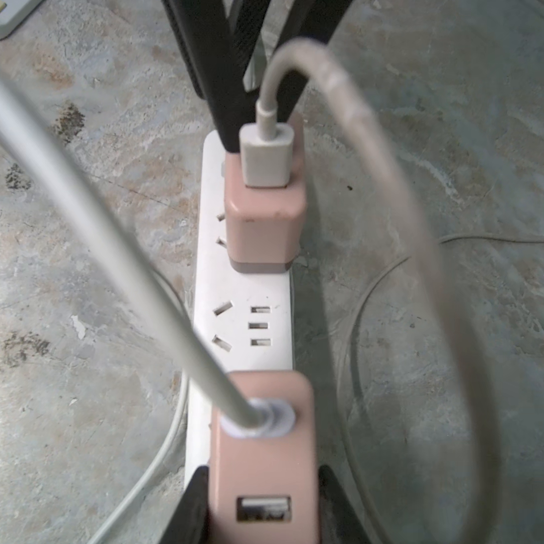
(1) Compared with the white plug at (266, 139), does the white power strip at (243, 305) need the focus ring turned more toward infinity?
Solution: Yes
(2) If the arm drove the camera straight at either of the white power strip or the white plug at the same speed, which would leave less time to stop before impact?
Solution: The white plug
